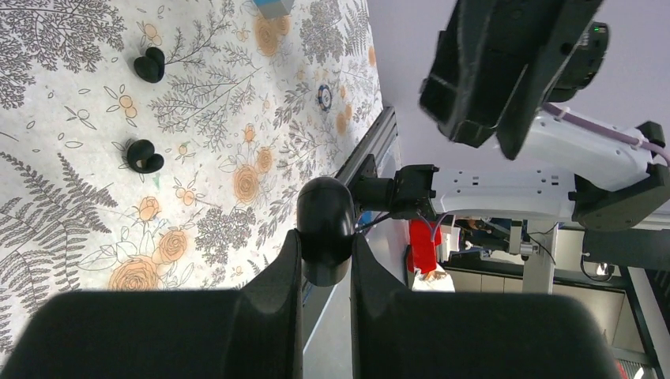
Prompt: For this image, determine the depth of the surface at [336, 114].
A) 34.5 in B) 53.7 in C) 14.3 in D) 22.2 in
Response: D

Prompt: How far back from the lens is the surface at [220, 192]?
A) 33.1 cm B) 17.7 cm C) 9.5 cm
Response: A

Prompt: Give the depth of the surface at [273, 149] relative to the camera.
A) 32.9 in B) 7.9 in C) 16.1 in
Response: C

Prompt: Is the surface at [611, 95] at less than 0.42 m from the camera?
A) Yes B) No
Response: B

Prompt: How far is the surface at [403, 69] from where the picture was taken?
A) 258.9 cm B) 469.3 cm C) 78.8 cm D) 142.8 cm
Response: C

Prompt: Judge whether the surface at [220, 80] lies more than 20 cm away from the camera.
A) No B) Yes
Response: B

